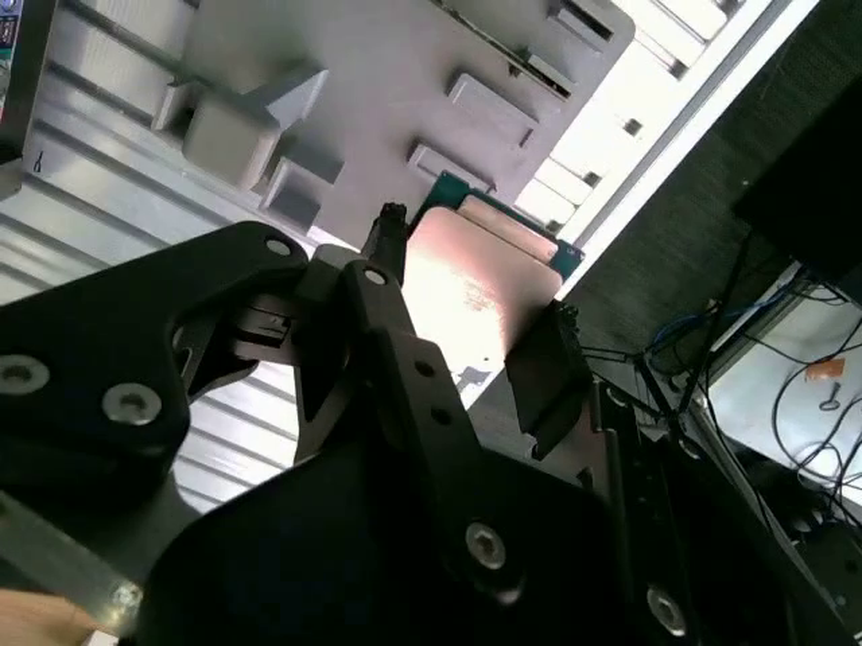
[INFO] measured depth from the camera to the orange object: 130.0 centimeters
